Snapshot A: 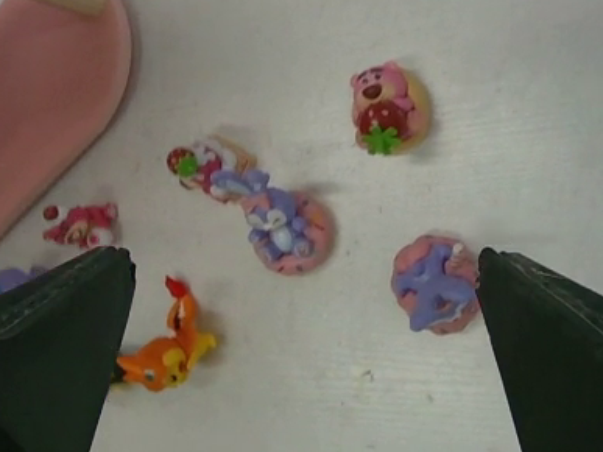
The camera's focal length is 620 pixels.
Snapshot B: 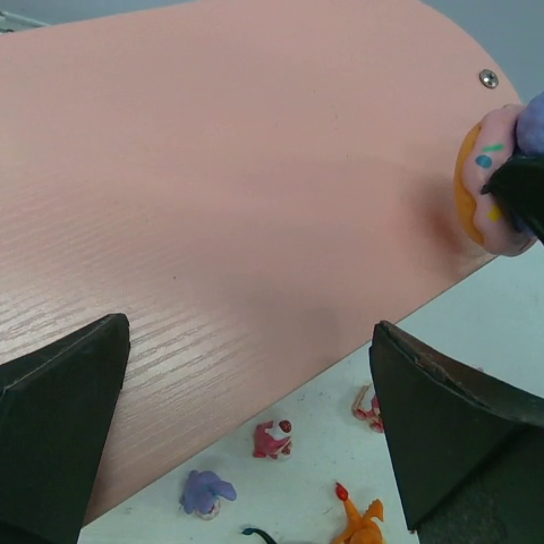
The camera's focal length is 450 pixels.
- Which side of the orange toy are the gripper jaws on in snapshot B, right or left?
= left
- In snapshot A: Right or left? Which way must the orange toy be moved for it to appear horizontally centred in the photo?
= right
